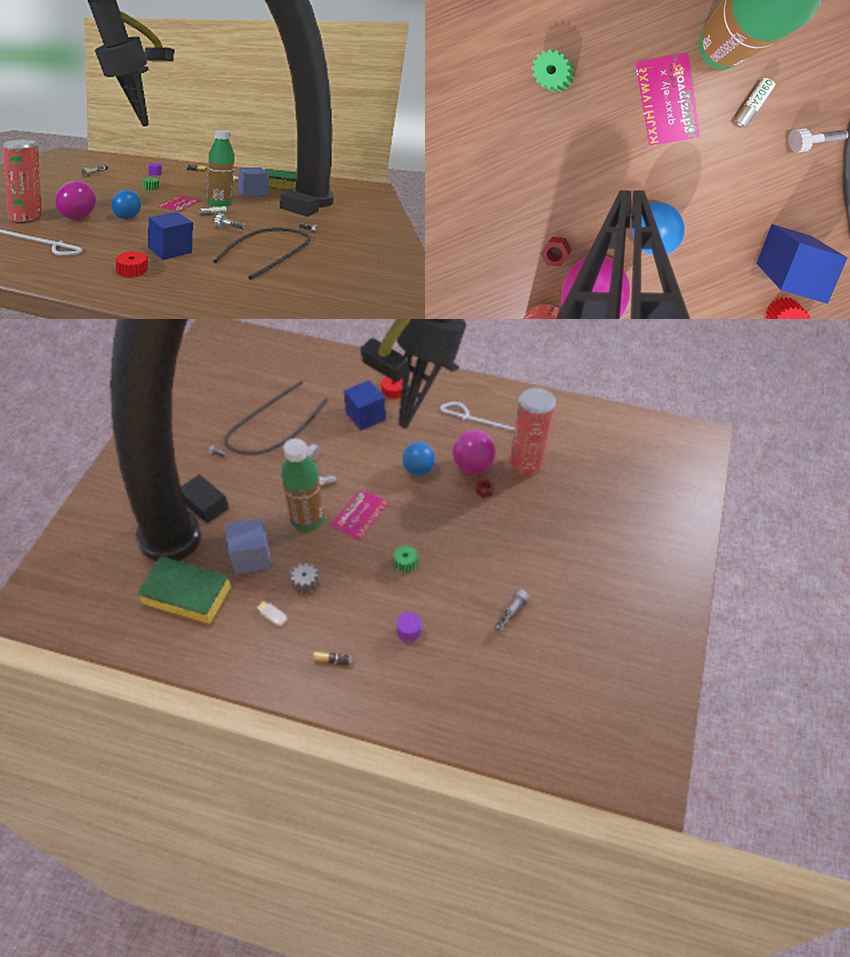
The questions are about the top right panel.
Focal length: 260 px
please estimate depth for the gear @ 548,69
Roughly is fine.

0.25 m

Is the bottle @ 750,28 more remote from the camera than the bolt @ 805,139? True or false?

false

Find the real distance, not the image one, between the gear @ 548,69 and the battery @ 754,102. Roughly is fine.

0.20 m

